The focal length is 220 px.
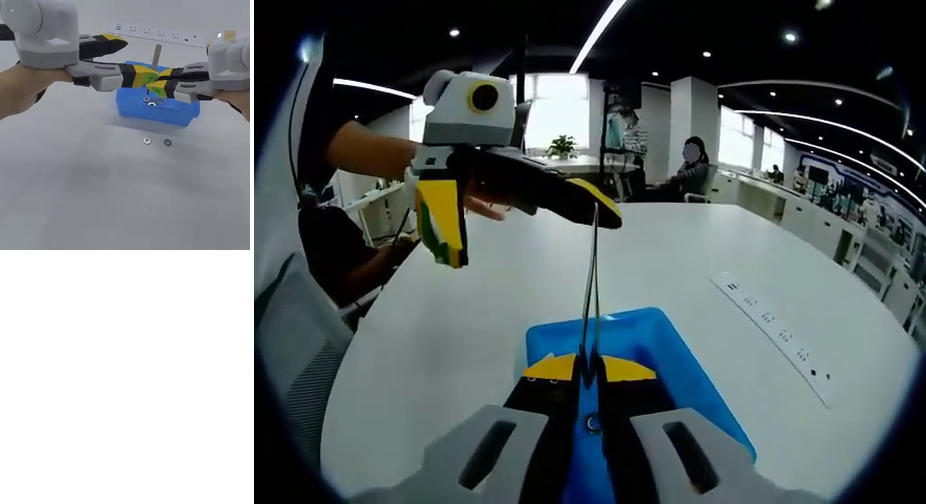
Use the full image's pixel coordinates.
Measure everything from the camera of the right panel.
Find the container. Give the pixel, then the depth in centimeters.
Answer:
(684, 358), 15.0 centimeters

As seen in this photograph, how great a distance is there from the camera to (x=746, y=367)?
0.573 ft

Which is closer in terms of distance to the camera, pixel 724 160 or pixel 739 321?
pixel 739 321

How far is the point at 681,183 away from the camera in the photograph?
1894 millimetres

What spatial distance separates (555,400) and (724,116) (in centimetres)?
577.5

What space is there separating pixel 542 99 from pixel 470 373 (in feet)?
14.889

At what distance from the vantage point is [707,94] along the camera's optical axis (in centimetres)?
289.5

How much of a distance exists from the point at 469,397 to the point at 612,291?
0.725ft

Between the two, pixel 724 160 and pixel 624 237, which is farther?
pixel 724 160

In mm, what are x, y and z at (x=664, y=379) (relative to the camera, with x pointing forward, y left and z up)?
(172, -66, -111)

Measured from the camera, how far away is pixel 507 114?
0.148 metres

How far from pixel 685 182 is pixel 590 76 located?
3.355 m

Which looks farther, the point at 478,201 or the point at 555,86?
the point at 555,86

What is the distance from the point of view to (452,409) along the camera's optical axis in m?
0.133

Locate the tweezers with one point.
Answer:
(590,273)

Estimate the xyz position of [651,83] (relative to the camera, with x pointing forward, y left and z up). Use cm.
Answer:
(348.8, -126.7, 365.0)

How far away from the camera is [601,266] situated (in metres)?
0.359

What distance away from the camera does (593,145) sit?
4.011m

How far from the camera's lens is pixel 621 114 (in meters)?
1.588
